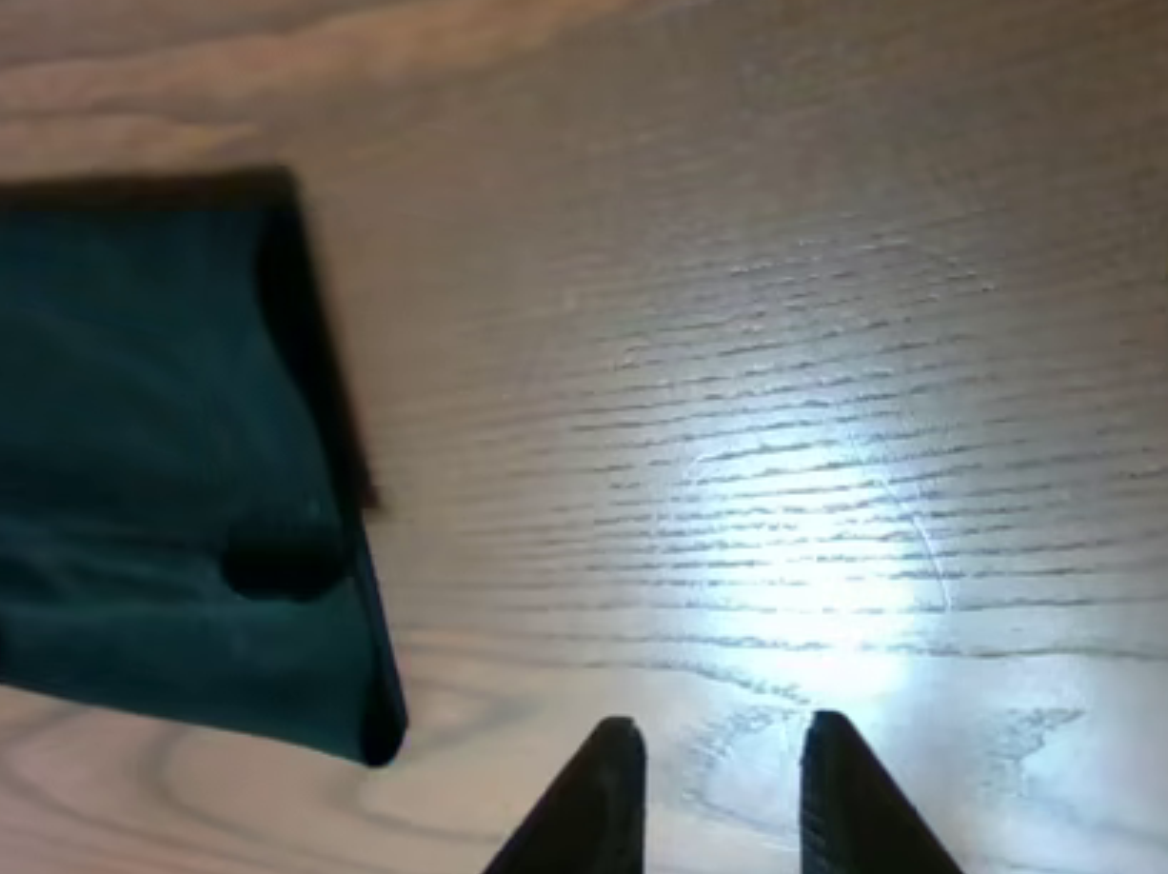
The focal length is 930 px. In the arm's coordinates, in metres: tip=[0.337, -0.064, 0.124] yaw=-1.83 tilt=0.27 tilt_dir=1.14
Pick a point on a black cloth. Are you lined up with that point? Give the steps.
Black cloth: pixel (92, 526)
Going straight down, the gripper lands at: (881, 386)
Error right in the image: about -0.245 m
Error up in the image: about -0.067 m
Image right, in the arm's axes = (cos(yaw), sin(yaw)) = (cos(-1.83), sin(-1.83)) = (-0.256, -0.967)
Image up, in the arm's axes = (-sin(yaw), cos(yaw)) = (0.967, -0.256)
Move = error right * image right + error up * image up = -0.245 * (-0.256, -0.967) + (-0.067) * (0.967, -0.256) = (-0.002, 0.254) m
Goal = tip + move = (0.337, -0.064) + (-0.002, 0.254) = (0.335, 0.190) m
Distance to move = sqrt((-0.002)^2 + 0.254^2) = 0.254 m
Lined up (within 0.02 m)? 0.254 >= 0.02, so no
